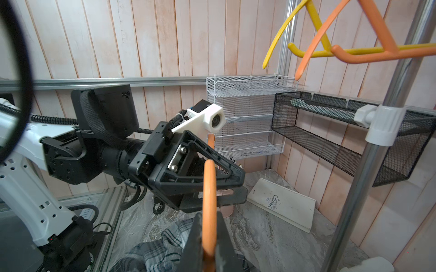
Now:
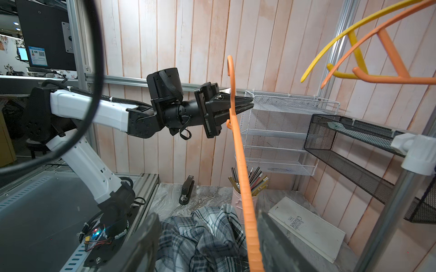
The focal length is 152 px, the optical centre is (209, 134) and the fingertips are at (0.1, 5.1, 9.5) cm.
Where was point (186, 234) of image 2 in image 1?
[154, 271]
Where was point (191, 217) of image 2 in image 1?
[161, 240]
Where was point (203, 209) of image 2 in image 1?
[174, 226]
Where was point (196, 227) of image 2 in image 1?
[166, 256]
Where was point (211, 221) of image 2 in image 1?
[184, 242]
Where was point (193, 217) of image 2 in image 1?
[163, 241]
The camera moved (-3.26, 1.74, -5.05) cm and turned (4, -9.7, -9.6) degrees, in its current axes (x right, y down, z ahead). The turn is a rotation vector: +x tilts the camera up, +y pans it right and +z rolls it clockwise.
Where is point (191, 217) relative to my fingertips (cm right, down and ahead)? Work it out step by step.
Same point in image 1: (161, 240)
Lens distortion: small
Corrected for the turn = (161, 240) rotated by (-4, 9.7, 9.6) degrees = (169, 243)
Disparity in y = 243 - 217 = 26 px
Pixels from centre = 243 - 134 = 109 px
Depth = (focal length * move down - pixels from centre * move ahead) / disparity = (152 * 1.74 - 109 * (-5.05)) / 26 = (264.48 - (-550.45)) / 26 = 814.93 / 26 = 31.3 cm
Right of the camera ≈ -3.6 cm
Down from the camera ≈ 16.0 cm
Offset = (right, down, depth) - fingertips = (-3.6, 16.0, 31.3) - (0.1, 5.1, 9.5) = (-3.7, 10.9, 21.8) cm
Between the fingers? no
